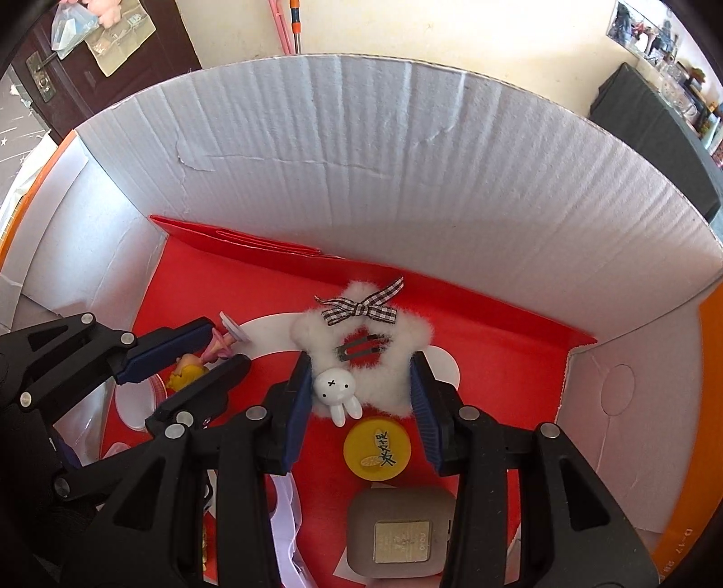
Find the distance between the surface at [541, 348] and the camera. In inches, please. About 5.3 in from the camera.
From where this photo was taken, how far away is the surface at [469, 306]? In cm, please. Estimated at 12.9 cm.
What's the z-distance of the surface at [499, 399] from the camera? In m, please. It's 0.127 m away.
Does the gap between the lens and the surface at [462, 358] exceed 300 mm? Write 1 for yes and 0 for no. 0
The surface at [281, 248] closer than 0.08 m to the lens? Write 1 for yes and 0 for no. 0
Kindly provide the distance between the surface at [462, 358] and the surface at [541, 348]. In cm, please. Roughly 5.2 cm in a straight line.
